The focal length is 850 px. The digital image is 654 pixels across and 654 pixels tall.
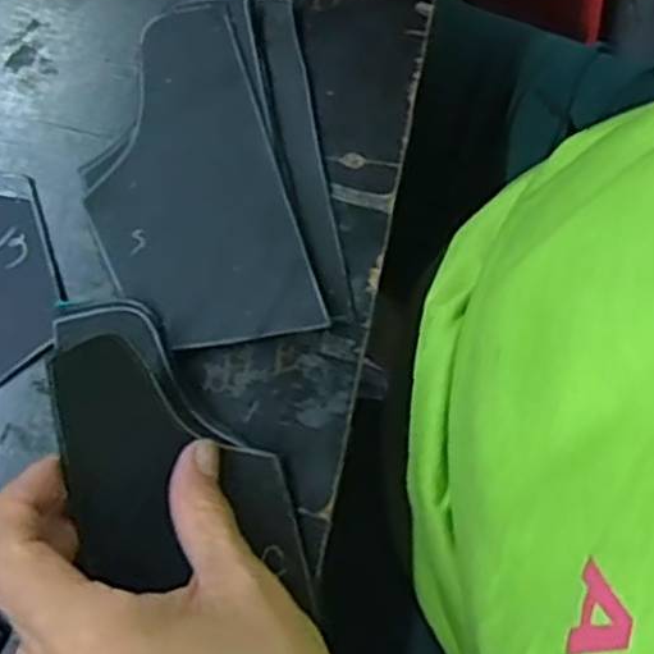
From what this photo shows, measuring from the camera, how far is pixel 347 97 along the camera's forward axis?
35.4 cm

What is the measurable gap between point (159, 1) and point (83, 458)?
0.196m

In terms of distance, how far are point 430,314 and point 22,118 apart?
0.200m

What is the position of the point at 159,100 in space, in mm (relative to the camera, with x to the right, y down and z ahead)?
(-69, -93, 336)

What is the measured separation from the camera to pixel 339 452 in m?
0.344

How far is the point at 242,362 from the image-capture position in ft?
1.129

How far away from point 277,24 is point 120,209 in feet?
0.342

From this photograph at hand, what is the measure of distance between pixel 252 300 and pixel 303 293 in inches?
0.81

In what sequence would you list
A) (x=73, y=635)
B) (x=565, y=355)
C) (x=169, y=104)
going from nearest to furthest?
(x=73, y=635) → (x=565, y=355) → (x=169, y=104)

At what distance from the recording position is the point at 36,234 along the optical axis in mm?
344

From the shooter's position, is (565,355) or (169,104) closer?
(565,355)

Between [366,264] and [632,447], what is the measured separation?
0.137 m

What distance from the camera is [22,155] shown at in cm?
34.7

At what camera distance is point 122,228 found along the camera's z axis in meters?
0.334

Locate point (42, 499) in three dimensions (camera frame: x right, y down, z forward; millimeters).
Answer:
(-90, 54, 275)

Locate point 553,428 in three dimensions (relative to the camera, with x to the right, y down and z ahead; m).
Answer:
(0.072, 0.031, 0.280)

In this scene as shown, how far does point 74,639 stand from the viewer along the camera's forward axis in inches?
9.62

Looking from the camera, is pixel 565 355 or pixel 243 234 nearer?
pixel 565 355

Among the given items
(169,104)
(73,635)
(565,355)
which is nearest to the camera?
(73,635)

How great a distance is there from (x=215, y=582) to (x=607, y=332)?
14.3cm

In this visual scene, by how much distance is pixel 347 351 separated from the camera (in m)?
0.348

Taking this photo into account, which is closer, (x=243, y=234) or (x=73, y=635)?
(x=73, y=635)

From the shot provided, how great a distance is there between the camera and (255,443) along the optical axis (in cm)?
34.2
